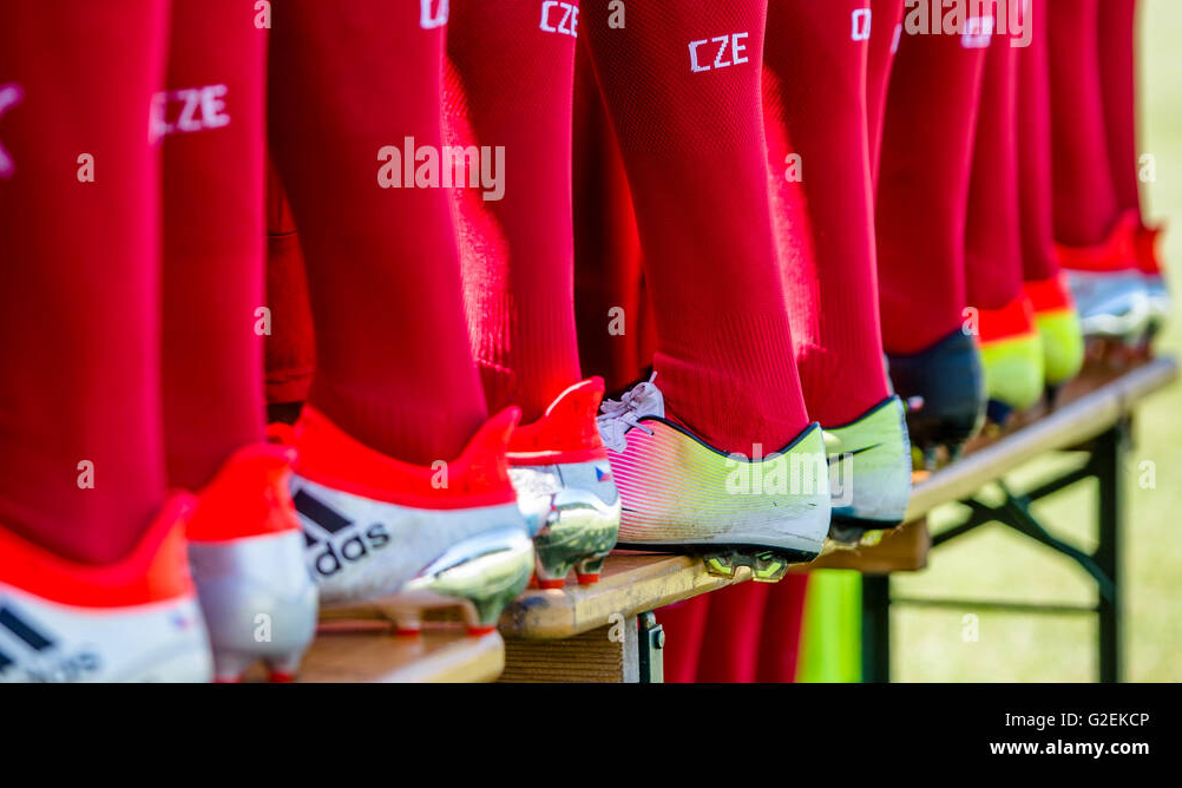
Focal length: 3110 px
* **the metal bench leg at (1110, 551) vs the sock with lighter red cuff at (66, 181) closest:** sock with lighter red cuff
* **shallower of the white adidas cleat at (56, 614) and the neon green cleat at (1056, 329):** white adidas cleat
